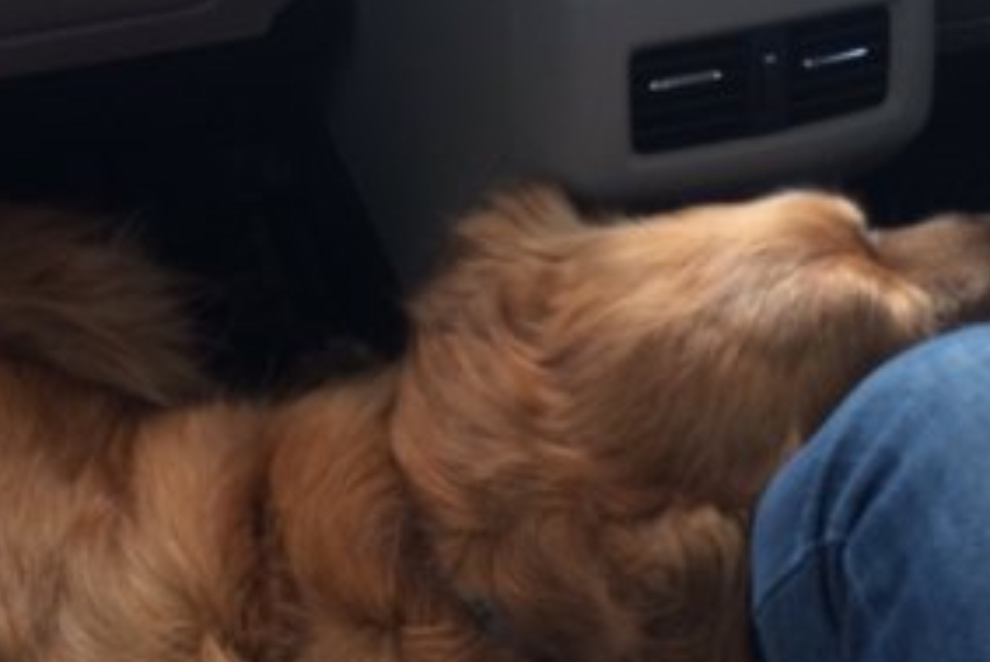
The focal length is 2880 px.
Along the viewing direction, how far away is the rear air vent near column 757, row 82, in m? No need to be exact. 1.3
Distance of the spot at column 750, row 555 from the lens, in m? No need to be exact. 1.2
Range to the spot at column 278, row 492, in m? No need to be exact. 1.3
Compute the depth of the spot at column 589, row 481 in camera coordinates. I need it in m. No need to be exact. 1.2
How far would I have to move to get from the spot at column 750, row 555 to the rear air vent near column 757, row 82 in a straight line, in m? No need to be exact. 0.2
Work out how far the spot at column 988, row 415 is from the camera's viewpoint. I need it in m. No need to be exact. 1.1
